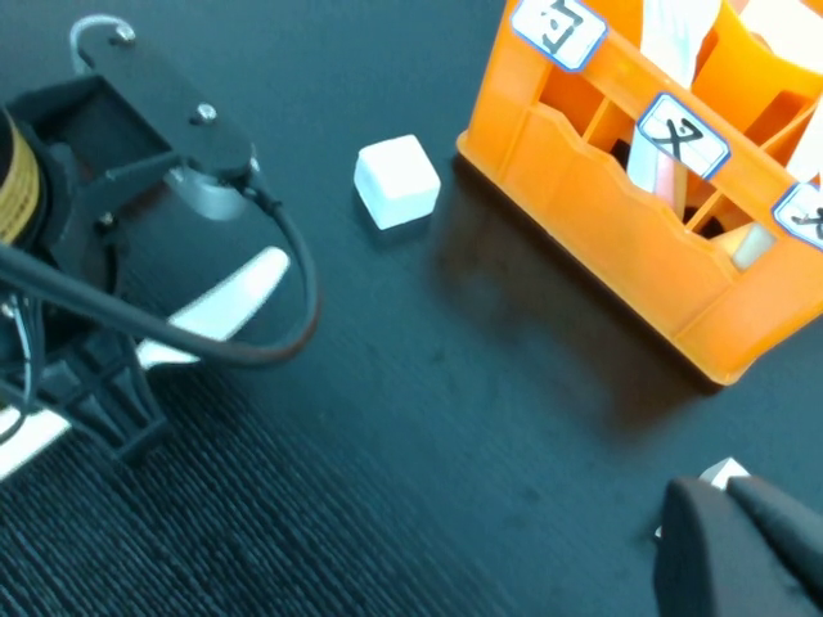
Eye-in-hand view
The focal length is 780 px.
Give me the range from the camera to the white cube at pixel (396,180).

It's 40.9 cm away.

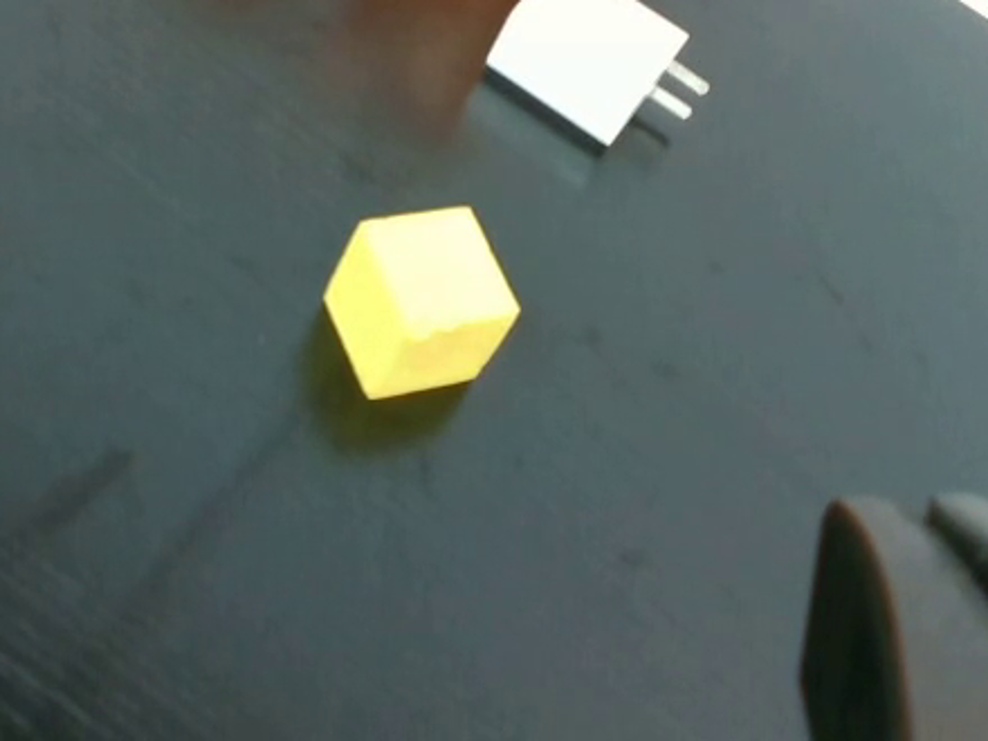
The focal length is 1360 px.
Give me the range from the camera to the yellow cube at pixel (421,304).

It's 35.5 cm away.

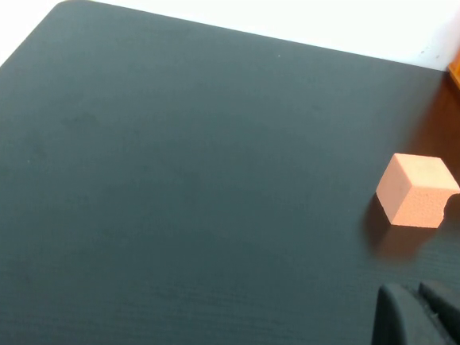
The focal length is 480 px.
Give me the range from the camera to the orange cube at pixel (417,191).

It's 32.3 cm away.

